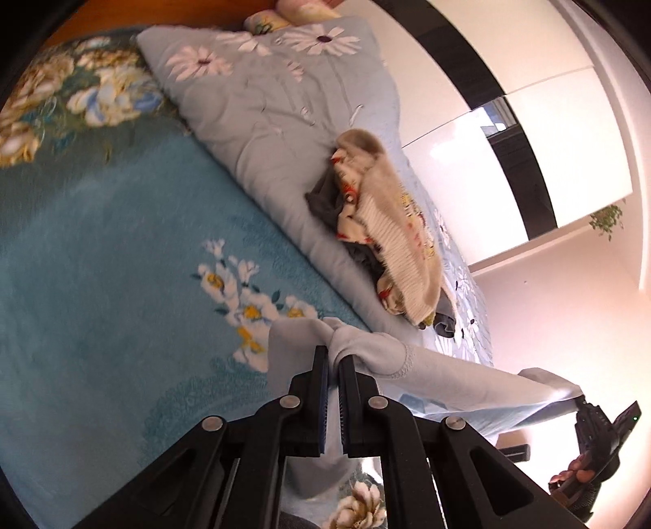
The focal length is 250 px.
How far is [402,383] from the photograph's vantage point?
12.9cm

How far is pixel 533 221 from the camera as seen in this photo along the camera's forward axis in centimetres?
283.3

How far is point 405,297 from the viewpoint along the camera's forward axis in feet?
1.509

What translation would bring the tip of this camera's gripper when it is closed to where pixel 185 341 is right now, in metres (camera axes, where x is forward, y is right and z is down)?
(0.112, -0.163, 0.029)

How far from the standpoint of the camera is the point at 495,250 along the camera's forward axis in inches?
64.20

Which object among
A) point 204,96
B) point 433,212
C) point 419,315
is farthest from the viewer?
point 433,212

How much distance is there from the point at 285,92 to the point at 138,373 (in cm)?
62.4

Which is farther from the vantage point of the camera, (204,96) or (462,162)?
(462,162)

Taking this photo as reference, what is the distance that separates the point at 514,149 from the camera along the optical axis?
2755 mm

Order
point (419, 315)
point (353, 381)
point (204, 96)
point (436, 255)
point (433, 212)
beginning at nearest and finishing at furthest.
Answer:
point (353, 381)
point (204, 96)
point (419, 315)
point (436, 255)
point (433, 212)

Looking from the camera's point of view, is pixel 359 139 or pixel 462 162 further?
pixel 462 162

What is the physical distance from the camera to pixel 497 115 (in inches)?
105.58

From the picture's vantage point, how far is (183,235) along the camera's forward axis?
28.0 centimetres

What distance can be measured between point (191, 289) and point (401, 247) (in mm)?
339

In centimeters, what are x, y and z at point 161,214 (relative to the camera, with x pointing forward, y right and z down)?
(26.2, -21.9, -9.2)

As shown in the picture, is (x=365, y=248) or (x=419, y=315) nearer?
(x=365, y=248)

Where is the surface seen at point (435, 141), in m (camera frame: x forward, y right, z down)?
(1.309, 0.673, -0.916)

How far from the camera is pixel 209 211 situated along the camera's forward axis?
320mm

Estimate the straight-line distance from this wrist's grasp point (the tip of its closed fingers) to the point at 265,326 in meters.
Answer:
0.221

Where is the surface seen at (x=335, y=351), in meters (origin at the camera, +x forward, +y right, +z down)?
(0.113, 0.003, 0.031)

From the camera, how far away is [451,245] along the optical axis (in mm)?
1335

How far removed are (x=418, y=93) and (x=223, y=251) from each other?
1551mm

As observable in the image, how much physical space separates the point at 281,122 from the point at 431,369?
0.516m

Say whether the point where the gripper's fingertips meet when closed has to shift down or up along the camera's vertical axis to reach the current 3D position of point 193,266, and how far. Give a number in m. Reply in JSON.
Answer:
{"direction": "up", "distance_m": 0.058}

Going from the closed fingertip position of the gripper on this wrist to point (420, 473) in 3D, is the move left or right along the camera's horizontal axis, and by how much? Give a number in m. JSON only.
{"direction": "right", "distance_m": 0.023}

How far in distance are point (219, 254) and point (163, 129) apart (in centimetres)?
24.8

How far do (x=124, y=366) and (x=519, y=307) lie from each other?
324.8 cm
